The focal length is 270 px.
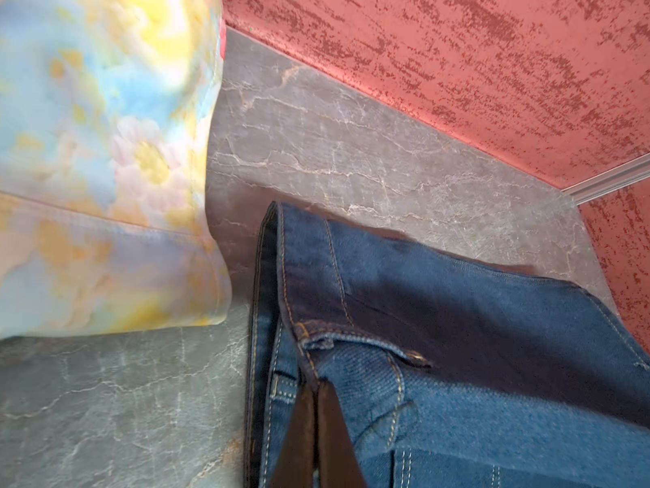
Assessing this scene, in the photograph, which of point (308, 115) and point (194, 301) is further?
point (308, 115)

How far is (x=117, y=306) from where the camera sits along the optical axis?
0.113 m

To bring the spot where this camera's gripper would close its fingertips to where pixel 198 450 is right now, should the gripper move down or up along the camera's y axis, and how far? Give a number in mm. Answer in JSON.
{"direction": "down", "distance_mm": 64}

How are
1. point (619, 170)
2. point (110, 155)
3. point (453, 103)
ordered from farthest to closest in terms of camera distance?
1. point (619, 170)
2. point (453, 103)
3. point (110, 155)

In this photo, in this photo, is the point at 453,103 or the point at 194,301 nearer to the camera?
the point at 194,301

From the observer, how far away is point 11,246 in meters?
0.087

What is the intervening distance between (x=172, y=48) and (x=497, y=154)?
0.575 m

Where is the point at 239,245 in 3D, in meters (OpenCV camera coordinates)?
(-0.068, 0.001, 0.213)

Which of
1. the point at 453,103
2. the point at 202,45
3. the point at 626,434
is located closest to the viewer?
the point at 202,45

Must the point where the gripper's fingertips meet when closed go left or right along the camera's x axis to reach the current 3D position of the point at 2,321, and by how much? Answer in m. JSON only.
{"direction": "left", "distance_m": 0.099}

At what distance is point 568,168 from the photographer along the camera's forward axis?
59.3 cm

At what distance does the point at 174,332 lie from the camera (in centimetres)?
17.3

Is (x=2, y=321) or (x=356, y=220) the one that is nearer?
(x=2, y=321)

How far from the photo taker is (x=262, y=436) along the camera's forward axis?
6.78 inches

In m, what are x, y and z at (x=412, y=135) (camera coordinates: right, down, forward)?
(0.122, -0.142, 0.388)

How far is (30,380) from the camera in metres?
0.135

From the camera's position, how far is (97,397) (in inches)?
5.73

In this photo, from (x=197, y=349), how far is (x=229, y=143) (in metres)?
0.158

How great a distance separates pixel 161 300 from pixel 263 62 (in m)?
0.262

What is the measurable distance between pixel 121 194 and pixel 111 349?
0.086 meters

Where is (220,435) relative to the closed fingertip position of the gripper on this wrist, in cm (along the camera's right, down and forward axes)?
(-6.1, 6.1, 7.4)

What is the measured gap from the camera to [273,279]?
0.692 feet

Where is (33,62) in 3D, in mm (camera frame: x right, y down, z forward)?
(-112, -65, 100)

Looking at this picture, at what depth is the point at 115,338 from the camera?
15.7cm

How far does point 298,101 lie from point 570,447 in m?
0.349

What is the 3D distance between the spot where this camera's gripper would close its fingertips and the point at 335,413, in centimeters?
1.8

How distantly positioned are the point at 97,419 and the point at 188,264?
0.090 meters
